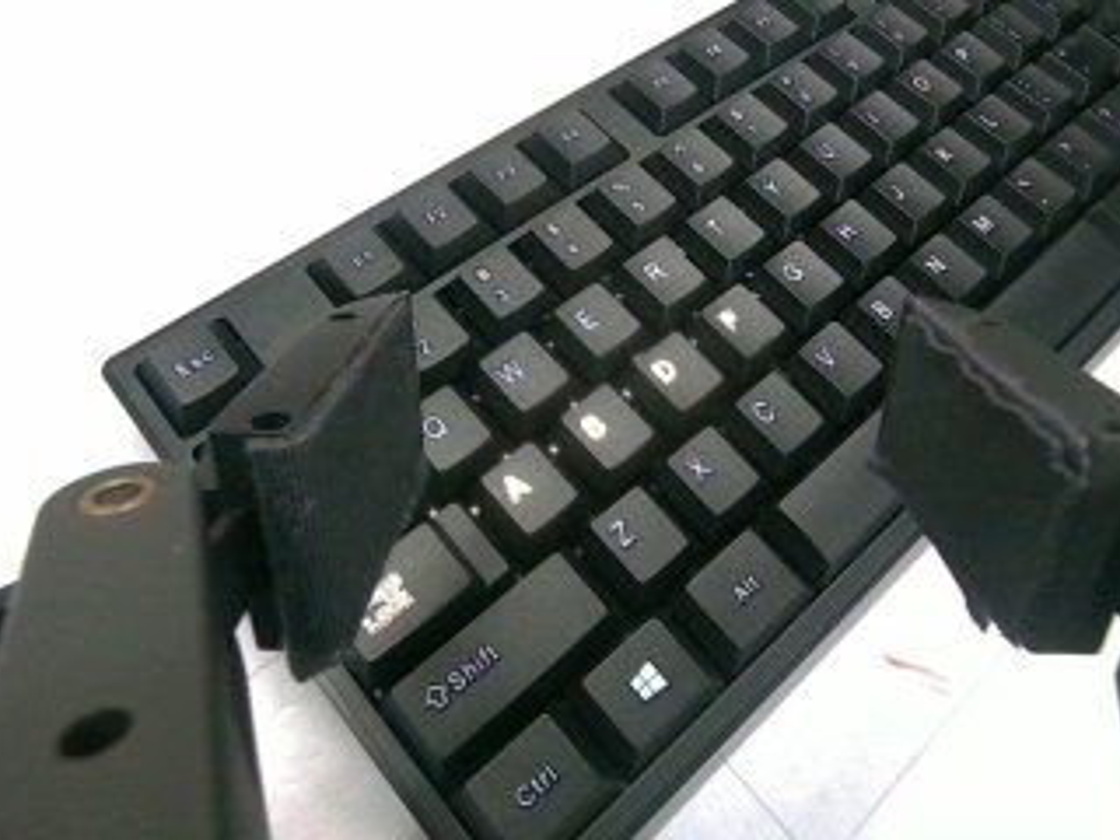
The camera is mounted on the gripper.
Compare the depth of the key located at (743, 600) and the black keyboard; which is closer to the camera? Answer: The key.
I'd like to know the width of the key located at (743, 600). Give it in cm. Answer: About 1.9 cm.
